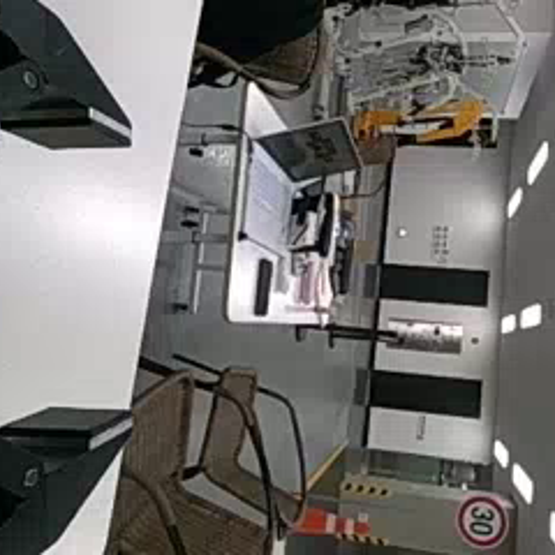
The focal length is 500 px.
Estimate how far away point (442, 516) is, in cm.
732.6
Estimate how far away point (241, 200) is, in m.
1.197
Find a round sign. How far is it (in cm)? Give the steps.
Location: (482, 514)
Edges: (456, 522), (507, 522)
Size in the image = 507 - 456 = 51 px
Physical size ~ 44.0 cm
Distance = focal length * physical size / size in the image = 500 * 44.0 / 51 = 431.4 cm
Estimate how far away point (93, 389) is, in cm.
54.8
